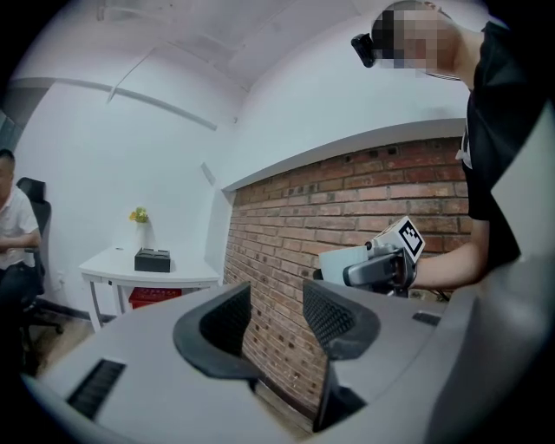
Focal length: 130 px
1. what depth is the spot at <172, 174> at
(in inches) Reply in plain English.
From where the picture was taken, the spot at <172, 174> is about 38.0 in away.
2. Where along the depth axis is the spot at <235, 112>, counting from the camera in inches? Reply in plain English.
The distance from the camera to the spot at <235, 112> comes out to 51.5 in.
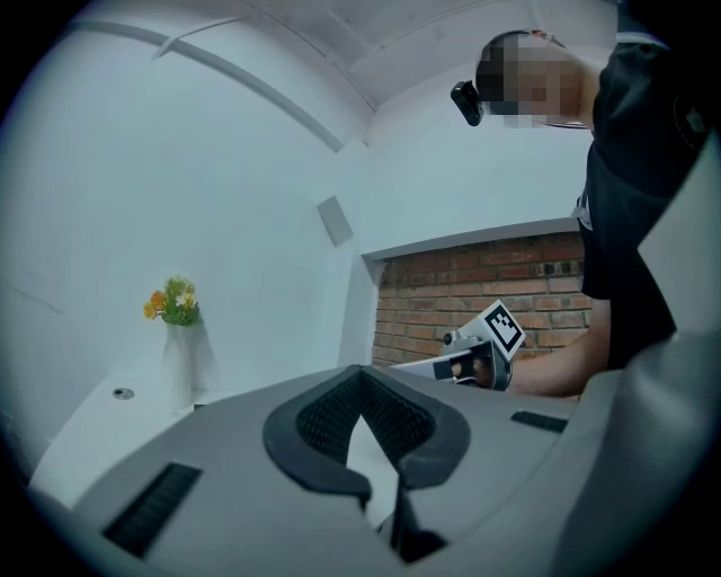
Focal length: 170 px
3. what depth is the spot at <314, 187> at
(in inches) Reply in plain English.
From where the picture was taken, the spot at <314, 187> is about 31.0 in away.
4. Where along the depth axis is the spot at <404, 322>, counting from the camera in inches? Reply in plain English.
The distance from the camera to the spot at <404, 322> comes out to 28.9 in.
